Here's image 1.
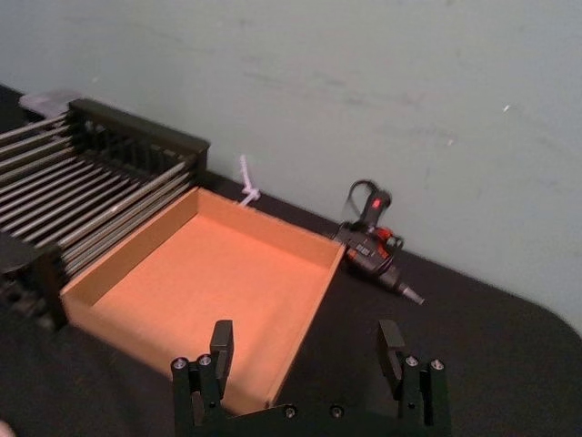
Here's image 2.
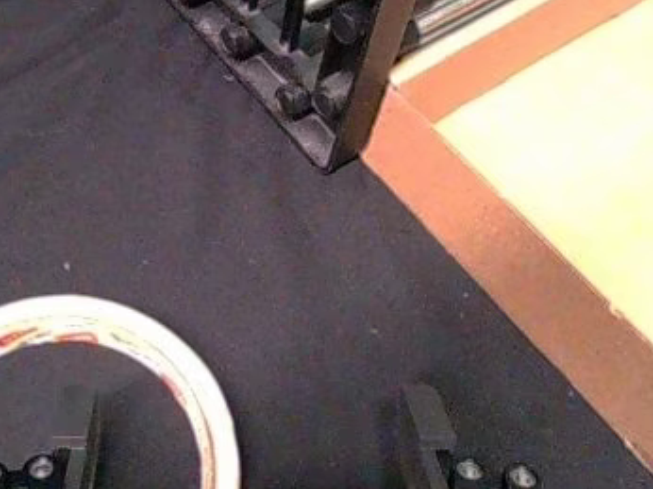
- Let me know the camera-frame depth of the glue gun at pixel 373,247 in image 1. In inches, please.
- 16.4 inches
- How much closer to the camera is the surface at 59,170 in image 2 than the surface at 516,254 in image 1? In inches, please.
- 8.5 inches
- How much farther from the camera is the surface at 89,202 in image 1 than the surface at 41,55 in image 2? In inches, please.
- 7.3 inches
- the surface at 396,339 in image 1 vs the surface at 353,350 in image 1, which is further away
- the surface at 353,350 in image 1
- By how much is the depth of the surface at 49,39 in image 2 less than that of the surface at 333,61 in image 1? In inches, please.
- 6.2 inches
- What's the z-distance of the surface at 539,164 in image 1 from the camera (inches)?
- 15.1 inches
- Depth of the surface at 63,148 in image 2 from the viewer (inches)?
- 9.2 inches
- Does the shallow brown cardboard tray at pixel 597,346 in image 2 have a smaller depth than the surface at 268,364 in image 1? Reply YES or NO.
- YES
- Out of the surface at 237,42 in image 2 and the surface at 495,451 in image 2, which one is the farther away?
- the surface at 237,42 in image 2
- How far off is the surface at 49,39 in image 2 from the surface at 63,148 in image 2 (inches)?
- 2.0 inches
